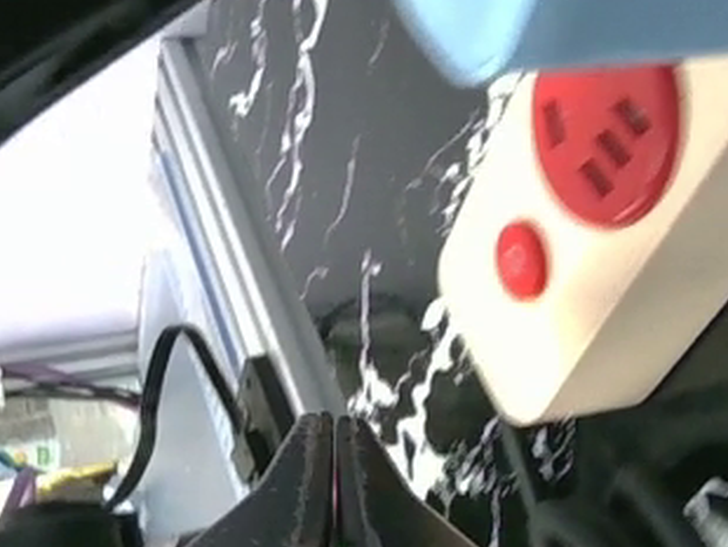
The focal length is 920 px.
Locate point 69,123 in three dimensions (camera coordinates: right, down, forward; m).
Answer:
(-0.181, -0.092, 0.565)

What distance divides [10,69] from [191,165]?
0.44 m

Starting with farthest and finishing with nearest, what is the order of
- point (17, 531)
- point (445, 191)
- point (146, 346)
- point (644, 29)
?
point (146, 346) > point (17, 531) > point (445, 191) > point (644, 29)

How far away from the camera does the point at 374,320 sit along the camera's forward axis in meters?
0.32

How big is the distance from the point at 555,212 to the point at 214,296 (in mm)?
355

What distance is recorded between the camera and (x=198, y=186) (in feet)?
1.66

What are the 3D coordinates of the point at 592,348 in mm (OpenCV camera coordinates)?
(41, 14, 167)

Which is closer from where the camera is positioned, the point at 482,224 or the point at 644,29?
the point at 644,29

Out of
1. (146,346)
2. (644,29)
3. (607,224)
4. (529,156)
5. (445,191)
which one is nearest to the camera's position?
(644,29)

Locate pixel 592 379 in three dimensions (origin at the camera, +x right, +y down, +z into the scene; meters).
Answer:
(0.044, 0.020, 0.176)

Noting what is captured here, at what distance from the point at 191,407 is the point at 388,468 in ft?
1.49

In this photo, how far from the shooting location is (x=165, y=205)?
576mm

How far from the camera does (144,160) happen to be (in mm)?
610

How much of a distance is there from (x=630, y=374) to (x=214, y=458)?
0.38 meters

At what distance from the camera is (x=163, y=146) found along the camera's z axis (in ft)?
1.86

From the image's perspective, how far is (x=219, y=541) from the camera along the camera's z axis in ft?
0.30

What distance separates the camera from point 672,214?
0.467ft

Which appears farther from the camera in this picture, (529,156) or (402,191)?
(402,191)

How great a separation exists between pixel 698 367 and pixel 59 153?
485mm

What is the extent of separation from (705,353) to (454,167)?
0.10m

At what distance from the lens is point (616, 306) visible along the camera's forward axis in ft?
0.52

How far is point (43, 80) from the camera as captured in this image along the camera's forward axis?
0.08m
